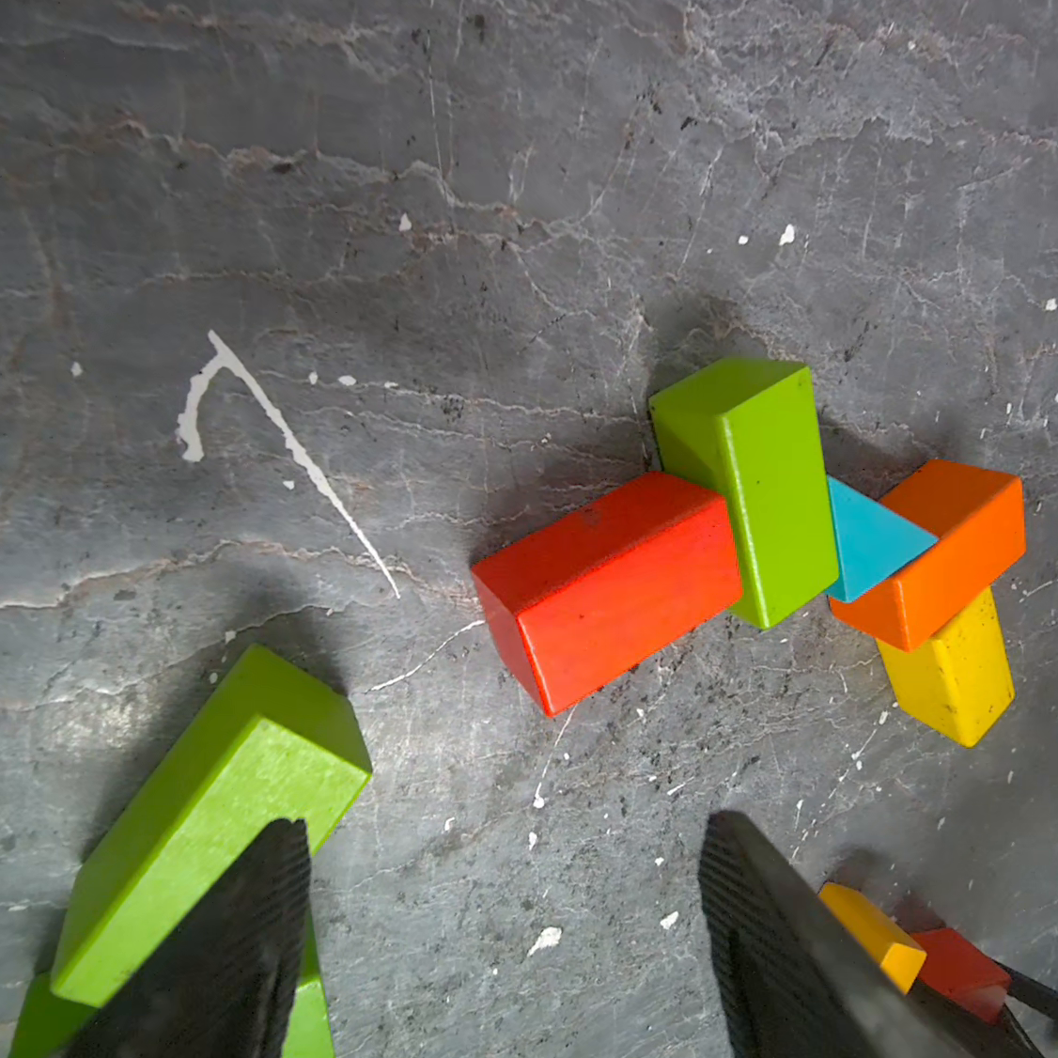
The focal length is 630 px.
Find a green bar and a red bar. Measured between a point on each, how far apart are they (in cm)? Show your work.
Green bar: at (736, 423), depth ≈ 14.8 cm
Red bar: at (623, 576), depth ≈ 14.5 cm
Difference across the image ≈ 4.3 cm
Depth difference = 14.8 − 14.5 = 0.3 cm
Straight-line distance = √(difference across the image² + depth difference²) = √(4.3² + 0.3²) = 4.3 cm
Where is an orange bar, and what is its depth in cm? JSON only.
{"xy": [961, 501], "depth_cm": 20.2}
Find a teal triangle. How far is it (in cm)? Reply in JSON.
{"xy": [879, 540], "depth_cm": 18.0}
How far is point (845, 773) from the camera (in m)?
0.25
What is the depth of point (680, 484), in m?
0.16
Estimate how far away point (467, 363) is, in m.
0.15
